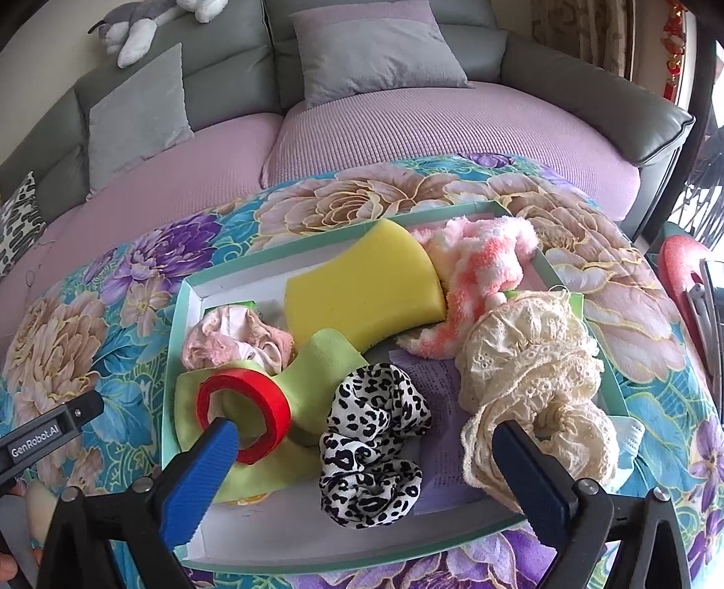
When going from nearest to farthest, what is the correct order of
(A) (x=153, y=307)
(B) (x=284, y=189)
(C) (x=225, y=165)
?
(A) (x=153, y=307) < (B) (x=284, y=189) < (C) (x=225, y=165)

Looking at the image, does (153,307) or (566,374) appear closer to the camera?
(566,374)

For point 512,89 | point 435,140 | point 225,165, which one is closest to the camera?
point 435,140

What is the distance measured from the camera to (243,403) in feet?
0.509

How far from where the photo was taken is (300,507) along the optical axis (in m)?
0.144

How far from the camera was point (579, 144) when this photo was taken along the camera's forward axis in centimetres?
43.1

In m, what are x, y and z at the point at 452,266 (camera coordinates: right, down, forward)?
(0.052, -0.017, 0.170)

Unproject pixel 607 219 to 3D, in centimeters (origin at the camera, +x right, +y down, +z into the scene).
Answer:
(28.0, -9.7, 26.0)

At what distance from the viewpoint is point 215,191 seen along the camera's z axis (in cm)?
43.0

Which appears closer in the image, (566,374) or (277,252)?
(566,374)

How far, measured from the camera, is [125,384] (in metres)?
0.210

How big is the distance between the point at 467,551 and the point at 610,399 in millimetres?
126

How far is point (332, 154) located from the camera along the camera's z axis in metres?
0.431

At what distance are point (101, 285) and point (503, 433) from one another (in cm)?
47.5

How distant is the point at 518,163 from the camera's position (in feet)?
1.118

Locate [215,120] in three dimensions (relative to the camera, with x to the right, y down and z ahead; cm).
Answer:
(-41.9, -52.3, 71.4)

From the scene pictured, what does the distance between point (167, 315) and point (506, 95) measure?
815 mm

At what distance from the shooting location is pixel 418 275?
16.7 cm

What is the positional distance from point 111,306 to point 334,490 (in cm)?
34.8

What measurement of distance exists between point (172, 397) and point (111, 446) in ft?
0.337

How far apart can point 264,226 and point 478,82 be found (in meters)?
0.770

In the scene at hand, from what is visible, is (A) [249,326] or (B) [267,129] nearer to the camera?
(A) [249,326]

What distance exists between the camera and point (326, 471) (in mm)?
120
